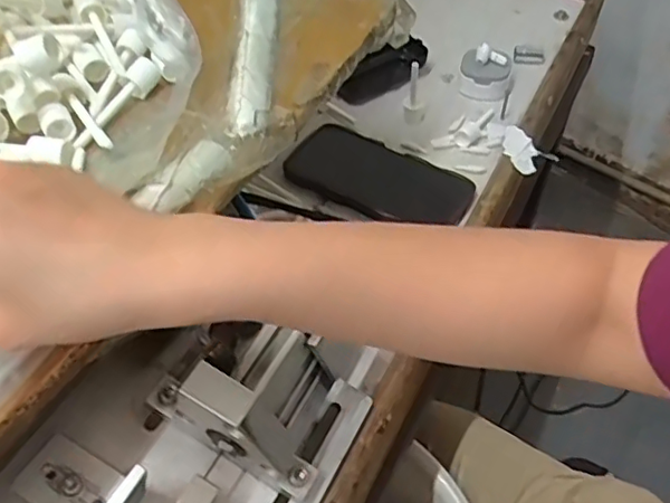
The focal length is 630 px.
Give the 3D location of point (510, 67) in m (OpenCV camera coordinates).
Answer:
(0.191, -0.200, 0.678)

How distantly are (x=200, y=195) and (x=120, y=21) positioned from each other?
7.17 inches

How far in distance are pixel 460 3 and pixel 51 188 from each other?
0.699 metres

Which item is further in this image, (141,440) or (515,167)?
(515,167)

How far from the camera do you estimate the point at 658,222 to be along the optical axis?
1553mm

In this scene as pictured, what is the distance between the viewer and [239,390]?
33.7 cm

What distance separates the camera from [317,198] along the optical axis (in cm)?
57.9

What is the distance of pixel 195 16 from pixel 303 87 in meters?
0.129

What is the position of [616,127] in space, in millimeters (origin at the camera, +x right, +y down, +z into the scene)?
(690, -302, 1512)

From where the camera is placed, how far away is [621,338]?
0.927ft

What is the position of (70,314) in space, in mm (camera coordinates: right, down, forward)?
(-100, 24, 246)

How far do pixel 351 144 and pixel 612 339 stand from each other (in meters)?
0.386

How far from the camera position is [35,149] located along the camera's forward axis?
0.380m

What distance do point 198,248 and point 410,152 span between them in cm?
39.4

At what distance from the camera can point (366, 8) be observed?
18.65 inches

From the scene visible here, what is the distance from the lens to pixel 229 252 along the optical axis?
0.828 feet

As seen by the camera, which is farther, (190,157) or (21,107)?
(21,107)

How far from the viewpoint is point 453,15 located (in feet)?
2.688

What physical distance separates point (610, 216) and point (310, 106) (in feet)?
4.665

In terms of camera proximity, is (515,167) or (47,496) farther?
(515,167)

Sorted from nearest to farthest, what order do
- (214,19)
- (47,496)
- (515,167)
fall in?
1. (47,496)
2. (214,19)
3. (515,167)

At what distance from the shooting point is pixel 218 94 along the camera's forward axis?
422mm

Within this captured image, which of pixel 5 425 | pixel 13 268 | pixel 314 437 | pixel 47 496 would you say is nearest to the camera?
pixel 13 268
